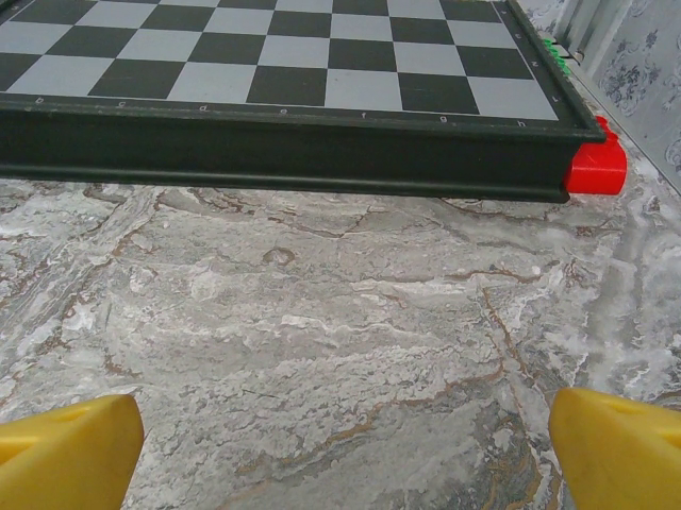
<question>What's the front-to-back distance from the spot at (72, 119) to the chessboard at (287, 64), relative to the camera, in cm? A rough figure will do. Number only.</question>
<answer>4</answer>
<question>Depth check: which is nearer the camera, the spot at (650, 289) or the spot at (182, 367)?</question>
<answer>spot at (182, 367)</answer>
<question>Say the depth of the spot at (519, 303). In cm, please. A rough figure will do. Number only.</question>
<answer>19</answer>
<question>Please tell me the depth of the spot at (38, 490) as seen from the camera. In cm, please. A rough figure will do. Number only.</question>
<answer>6</answer>
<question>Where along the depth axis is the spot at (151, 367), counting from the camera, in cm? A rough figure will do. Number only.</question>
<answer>16</answer>
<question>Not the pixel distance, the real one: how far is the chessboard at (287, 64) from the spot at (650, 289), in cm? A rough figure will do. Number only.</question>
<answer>22</answer>
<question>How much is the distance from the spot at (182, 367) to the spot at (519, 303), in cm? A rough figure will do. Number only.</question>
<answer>15</answer>
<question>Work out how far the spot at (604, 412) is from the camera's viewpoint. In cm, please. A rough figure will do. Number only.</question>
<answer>8</answer>
